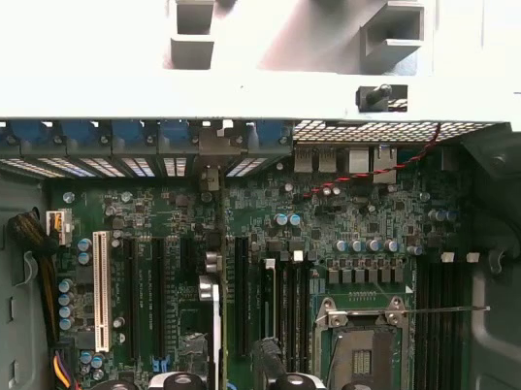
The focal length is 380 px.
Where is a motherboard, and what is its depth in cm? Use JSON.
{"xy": [309, 255], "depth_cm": 27.4}
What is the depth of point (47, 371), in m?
0.274
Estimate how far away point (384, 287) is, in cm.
29.8
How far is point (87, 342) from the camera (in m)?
0.278
